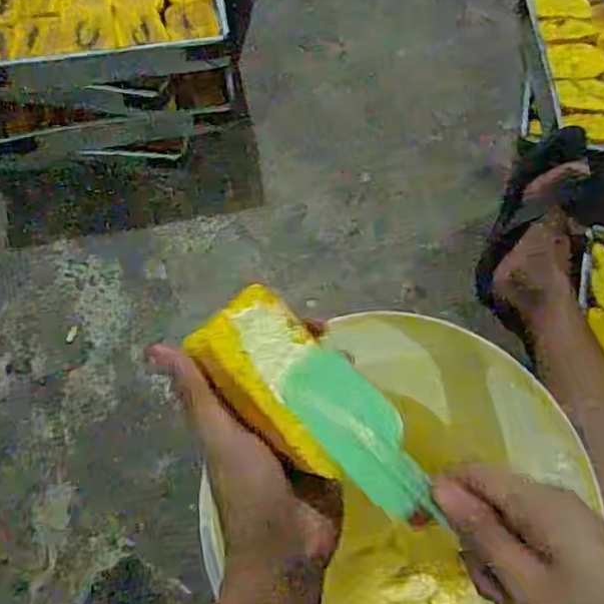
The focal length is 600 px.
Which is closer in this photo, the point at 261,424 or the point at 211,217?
the point at 261,424

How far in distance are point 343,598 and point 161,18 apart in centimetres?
85.7

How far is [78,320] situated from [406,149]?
66.1cm

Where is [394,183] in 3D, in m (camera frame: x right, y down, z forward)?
(0.166, -0.217, 1.085)

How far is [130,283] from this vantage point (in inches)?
38.76

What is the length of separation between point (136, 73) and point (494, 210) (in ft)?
2.069

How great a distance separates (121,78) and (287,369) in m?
0.759

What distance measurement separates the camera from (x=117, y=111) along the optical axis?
0.939 metres

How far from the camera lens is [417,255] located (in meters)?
1.046

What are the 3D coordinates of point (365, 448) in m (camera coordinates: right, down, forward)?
(0.033, 0.078, 0.339)

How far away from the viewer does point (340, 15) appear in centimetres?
129.8

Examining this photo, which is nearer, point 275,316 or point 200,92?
point 275,316

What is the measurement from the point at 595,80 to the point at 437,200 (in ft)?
1.289

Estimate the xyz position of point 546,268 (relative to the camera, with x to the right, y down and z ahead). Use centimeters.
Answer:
(37.4, -5.5, 95.2)

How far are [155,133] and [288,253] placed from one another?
0.308 metres

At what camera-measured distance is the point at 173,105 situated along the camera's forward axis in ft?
3.157

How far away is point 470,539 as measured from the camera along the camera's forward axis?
0.324 metres

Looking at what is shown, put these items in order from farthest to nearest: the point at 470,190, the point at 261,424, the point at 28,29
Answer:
the point at 470,190
the point at 28,29
the point at 261,424

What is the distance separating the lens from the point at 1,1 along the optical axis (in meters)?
0.901

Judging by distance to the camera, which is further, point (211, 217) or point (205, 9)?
point (211, 217)

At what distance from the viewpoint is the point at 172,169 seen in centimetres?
100.2

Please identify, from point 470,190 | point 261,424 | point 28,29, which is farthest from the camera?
point 470,190

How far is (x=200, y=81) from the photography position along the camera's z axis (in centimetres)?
96.4
